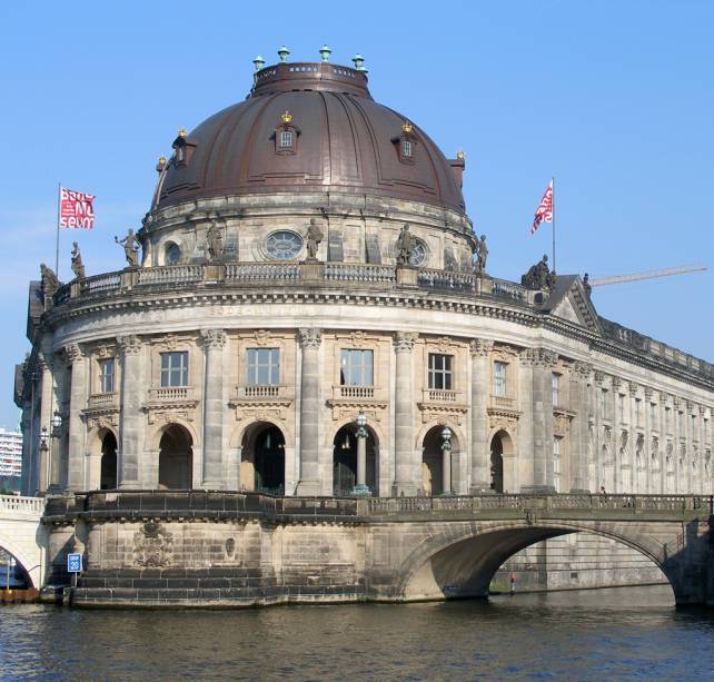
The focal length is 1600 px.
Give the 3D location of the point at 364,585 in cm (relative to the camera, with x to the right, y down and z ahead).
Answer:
(33, 1103, 7231)

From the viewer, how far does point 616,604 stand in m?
78.3

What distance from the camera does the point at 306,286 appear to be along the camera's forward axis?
7975 centimetres

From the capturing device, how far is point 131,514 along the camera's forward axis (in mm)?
65875

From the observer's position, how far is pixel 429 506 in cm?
7206

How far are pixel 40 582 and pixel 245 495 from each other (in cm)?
1329

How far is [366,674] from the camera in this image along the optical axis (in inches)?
1876

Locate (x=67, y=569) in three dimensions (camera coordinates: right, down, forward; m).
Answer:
(-13.02, 10.24, 72.06)

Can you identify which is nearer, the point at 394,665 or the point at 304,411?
the point at 394,665

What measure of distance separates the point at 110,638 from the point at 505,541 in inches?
1029

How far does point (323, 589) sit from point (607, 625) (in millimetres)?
13935

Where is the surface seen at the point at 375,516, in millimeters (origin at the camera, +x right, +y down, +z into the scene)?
(831, 7956, 72625)

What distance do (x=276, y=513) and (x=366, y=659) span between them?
783 inches

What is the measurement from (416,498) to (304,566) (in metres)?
6.03

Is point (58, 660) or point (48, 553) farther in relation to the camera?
point (48, 553)

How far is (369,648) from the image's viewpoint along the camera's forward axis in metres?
53.5

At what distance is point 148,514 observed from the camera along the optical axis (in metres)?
65.6

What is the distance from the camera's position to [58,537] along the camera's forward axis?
2936 inches

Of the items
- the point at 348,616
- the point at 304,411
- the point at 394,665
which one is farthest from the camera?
the point at 304,411

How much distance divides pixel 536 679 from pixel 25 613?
26618mm

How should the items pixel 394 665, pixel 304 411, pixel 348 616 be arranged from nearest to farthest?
pixel 394 665, pixel 348 616, pixel 304 411

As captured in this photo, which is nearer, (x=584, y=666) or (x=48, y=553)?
(x=584, y=666)

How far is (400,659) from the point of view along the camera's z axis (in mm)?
51000
